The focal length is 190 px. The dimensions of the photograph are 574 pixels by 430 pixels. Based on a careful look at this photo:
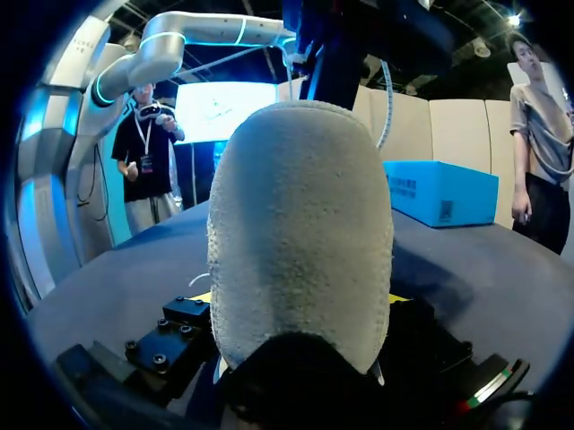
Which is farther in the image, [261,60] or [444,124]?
[261,60]

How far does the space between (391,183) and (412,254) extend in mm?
346

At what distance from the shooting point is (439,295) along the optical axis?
0.448ft

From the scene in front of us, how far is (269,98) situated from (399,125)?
1454 millimetres

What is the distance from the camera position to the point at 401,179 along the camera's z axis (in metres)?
0.451

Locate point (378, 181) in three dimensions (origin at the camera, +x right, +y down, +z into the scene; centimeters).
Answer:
(2.9, -1.4, 6.3)

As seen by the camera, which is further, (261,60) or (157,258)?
(261,60)

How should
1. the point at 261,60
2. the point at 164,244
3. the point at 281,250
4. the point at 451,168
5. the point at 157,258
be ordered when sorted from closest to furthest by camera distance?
the point at 281,250
the point at 157,258
the point at 164,244
the point at 451,168
the point at 261,60

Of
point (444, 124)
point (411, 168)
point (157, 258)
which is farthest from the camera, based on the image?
point (444, 124)

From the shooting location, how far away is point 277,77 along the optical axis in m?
3.833

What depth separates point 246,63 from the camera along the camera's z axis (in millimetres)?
3277

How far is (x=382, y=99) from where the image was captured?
1674 mm

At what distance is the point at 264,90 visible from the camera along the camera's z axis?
157.5cm

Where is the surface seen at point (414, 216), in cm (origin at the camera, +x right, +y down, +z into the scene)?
(27.6, -1.0, 39.3)

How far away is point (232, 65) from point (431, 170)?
5073mm

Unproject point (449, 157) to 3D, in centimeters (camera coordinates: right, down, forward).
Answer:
(171.1, -72.2, 155.4)

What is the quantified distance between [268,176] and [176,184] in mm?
2577

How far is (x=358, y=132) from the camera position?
0.207 ft

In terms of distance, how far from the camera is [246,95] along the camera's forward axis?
1520 mm

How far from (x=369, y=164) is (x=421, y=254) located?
0.746 ft

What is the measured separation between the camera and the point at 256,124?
0.058 m

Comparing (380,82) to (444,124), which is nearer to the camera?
(444,124)

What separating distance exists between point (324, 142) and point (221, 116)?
1896 mm
